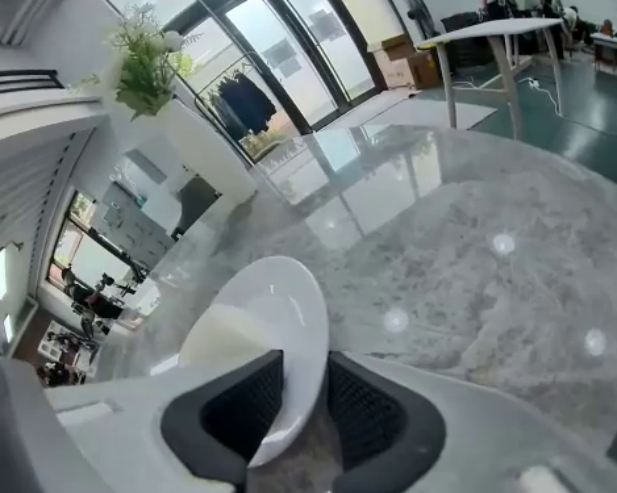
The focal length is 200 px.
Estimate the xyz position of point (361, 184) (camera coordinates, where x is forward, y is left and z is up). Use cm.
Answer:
(20.3, -5.5, 6.5)

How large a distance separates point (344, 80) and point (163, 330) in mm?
3851

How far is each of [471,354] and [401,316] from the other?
41 millimetres

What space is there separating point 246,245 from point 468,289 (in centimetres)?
23.7

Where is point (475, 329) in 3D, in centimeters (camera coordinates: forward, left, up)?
(7.6, -8.2, -4.0)

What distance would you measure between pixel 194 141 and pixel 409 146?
314 mm

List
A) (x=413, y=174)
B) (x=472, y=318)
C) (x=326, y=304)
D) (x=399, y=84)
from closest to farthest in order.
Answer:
(x=472, y=318), (x=326, y=304), (x=413, y=174), (x=399, y=84)

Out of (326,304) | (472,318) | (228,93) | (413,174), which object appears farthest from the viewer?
(228,93)

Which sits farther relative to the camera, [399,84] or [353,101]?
[353,101]

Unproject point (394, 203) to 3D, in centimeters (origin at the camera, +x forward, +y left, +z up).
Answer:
(16.1, -7.2, 3.7)

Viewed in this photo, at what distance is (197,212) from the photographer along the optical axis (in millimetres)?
1413

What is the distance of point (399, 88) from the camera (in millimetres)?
2562

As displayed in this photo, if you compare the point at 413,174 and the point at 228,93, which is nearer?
the point at 413,174

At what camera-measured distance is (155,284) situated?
40.8 cm

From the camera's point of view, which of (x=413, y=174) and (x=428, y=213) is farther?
(x=413, y=174)

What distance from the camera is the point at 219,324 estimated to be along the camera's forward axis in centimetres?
14.4

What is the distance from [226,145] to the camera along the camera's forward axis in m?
0.308

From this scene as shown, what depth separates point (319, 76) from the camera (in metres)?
2.605

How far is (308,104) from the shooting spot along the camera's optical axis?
2.818 metres

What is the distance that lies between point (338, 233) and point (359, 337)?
0.092m

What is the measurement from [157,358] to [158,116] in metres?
0.364

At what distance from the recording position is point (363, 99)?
2.906 metres

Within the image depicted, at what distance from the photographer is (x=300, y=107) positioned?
2.812m
